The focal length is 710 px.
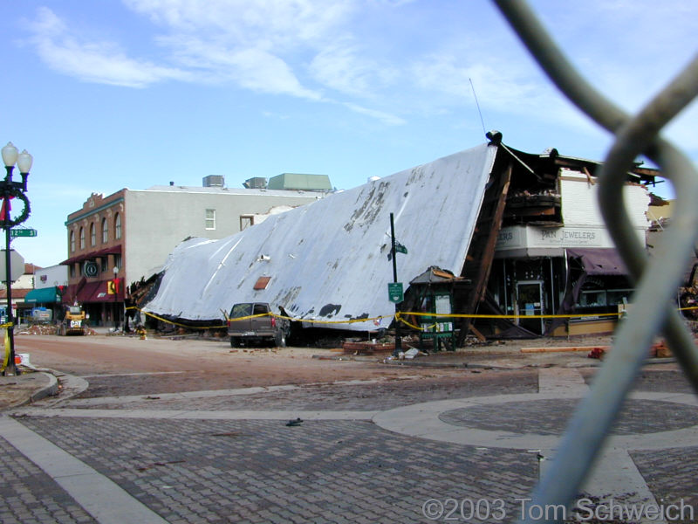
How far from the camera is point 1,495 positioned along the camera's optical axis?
6324 millimetres

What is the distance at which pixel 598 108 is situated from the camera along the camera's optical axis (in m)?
1.24

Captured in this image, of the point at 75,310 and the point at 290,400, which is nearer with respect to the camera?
the point at 290,400

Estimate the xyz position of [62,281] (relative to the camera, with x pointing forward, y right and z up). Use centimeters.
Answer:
(7519, -3016, -207)

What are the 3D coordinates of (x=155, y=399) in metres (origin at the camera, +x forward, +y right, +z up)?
(12.73, -3.44, -2.45)

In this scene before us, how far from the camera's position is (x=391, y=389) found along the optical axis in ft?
43.9

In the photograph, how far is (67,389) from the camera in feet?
48.6

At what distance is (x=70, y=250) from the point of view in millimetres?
73062

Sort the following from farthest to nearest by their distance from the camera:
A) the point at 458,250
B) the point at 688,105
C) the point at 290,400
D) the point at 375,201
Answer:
1. the point at 375,201
2. the point at 458,250
3. the point at 290,400
4. the point at 688,105

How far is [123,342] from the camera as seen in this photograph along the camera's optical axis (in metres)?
35.9

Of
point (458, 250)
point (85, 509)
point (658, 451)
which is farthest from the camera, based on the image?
point (458, 250)

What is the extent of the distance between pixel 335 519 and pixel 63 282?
75.6 meters

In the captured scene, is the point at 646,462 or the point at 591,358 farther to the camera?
the point at 591,358

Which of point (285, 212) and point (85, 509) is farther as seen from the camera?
point (285, 212)

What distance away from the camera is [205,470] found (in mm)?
7113

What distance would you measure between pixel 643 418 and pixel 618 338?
8776 millimetres

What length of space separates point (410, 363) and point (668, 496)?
46.0 ft

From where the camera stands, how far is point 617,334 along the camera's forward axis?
1.10 m

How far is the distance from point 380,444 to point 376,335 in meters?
17.5

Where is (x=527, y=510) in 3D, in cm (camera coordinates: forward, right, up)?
(123, 31, -43)

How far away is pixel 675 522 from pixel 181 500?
12.7 feet

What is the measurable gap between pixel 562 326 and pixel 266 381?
1369 cm

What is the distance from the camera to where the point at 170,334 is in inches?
1720
